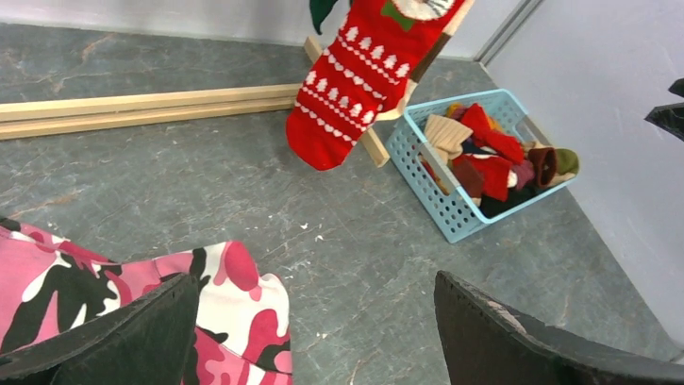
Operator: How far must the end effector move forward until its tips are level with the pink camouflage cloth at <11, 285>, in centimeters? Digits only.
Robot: 9.7
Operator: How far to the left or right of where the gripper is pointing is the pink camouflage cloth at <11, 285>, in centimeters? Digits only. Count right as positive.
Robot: -25.3
